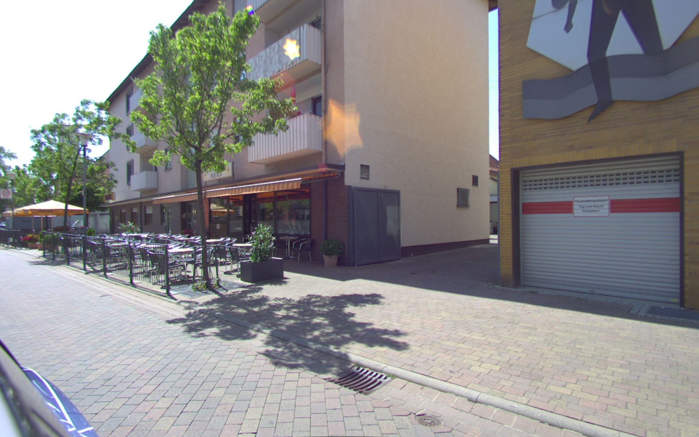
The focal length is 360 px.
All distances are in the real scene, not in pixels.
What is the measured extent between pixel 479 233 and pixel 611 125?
38.1ft

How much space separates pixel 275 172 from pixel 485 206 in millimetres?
10485

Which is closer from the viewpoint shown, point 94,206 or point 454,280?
point 454,280

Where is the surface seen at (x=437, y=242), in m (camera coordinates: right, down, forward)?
(3.87, 1.01, 15.01)

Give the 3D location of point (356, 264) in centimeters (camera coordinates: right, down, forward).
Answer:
(38, 145, 1143)

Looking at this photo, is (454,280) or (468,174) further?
(468,174)

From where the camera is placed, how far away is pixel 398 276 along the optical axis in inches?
372

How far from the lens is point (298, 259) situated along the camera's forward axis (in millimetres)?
12742

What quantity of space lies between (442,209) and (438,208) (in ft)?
1.36

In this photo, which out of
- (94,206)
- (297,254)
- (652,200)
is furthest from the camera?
(94,206)

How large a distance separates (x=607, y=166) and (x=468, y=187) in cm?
1024

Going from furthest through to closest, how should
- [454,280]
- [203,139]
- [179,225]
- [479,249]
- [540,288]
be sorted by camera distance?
[179,225] > [479,249] > [454,280] > [203,139] > [540,288]

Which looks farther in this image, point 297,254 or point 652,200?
point 297,254

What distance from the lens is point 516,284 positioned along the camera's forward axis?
24.7 ft

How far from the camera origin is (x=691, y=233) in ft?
19.2

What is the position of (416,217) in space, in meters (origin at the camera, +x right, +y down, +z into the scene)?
(2.78, 0.02, 13.99)

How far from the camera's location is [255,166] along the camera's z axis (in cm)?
1535

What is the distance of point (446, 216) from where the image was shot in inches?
609

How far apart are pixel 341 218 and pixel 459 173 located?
24.3 ft

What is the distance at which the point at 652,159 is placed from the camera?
6207mm

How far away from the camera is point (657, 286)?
617cm

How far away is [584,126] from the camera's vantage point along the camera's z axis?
6.65 metres

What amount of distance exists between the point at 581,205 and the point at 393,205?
254 inches
